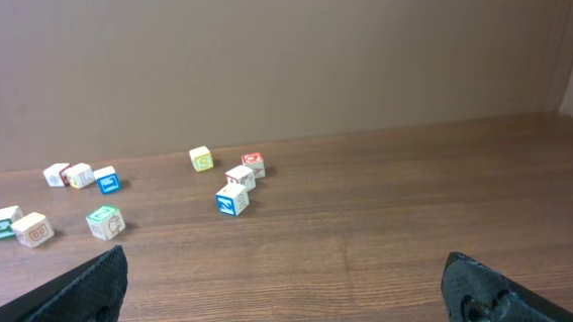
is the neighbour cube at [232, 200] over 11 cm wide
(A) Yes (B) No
B

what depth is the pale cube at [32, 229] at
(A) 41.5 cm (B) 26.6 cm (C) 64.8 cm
A

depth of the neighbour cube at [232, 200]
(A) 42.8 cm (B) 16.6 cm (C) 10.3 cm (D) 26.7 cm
A

